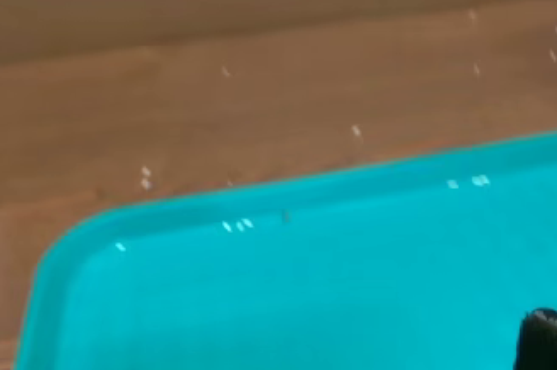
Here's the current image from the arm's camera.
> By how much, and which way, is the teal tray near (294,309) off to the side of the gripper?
Best guess: 19 mm to the right.
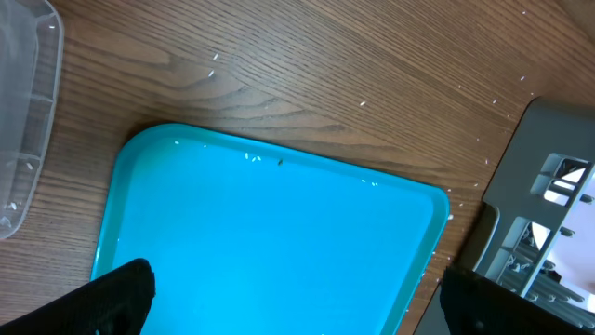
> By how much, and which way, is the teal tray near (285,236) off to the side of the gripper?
Best guess: 15 mm to the left.
